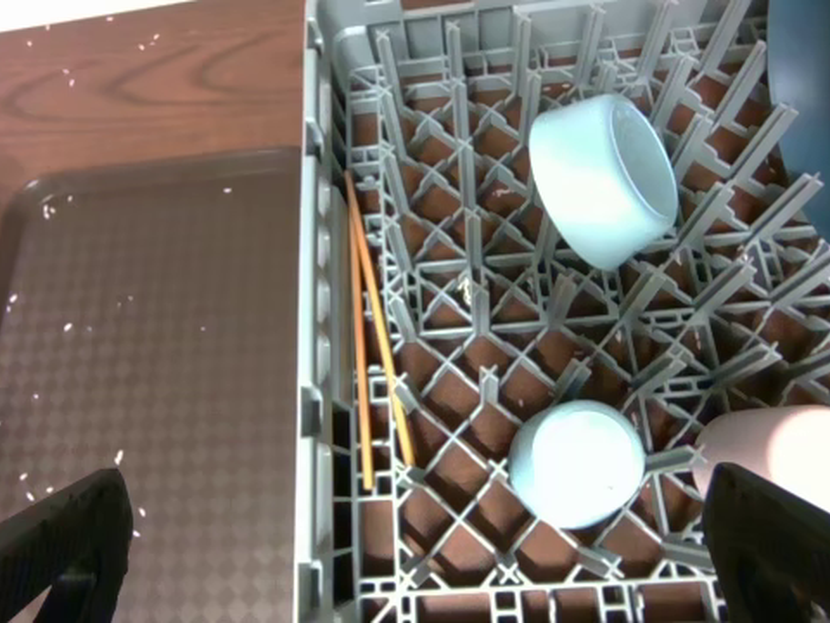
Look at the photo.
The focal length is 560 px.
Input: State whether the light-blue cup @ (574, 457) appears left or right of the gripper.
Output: It's right for the light-blue cup @ (574, 457).
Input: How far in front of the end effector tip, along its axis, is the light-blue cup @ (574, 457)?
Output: Around 16.0 cm forward.
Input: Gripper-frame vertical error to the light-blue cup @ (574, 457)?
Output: It's 11.9 cm down in the gripper's frame.
